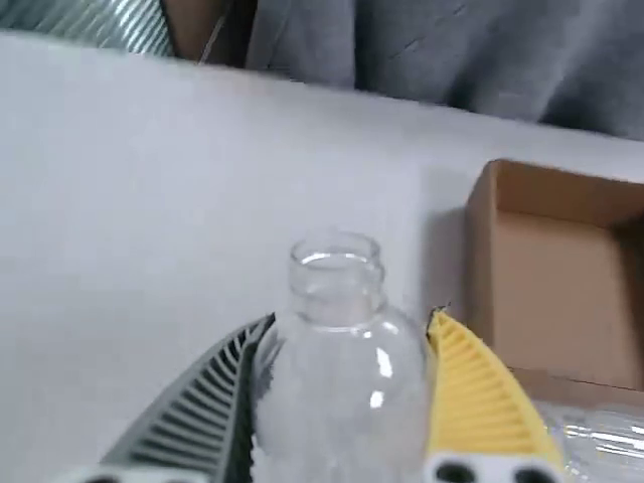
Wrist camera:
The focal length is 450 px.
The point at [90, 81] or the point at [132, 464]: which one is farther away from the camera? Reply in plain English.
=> the point at [90, 81]
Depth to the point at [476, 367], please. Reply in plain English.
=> About 13 centimeters.
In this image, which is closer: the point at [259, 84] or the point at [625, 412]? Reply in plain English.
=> The point at [625, 412] sits closer.
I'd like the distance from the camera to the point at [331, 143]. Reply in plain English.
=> Around 38 centimeters.
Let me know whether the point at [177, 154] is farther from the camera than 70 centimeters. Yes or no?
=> No.
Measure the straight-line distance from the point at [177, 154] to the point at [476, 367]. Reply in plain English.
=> Around 31 centimeters.
